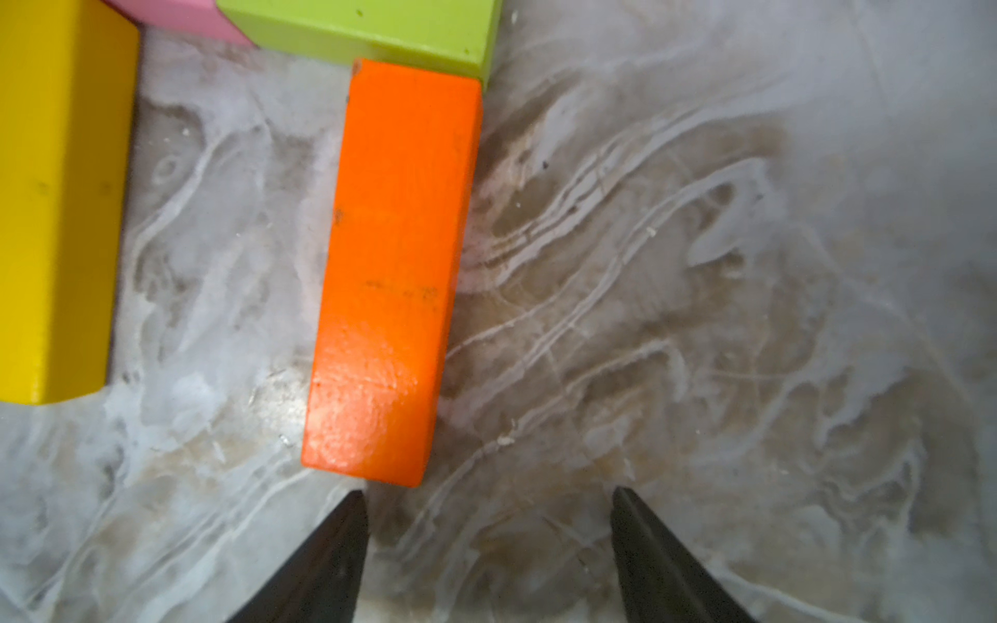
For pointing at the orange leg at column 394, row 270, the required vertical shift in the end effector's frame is up.
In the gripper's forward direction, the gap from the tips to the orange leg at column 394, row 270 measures 12 mm.
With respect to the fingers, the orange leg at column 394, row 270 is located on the left.
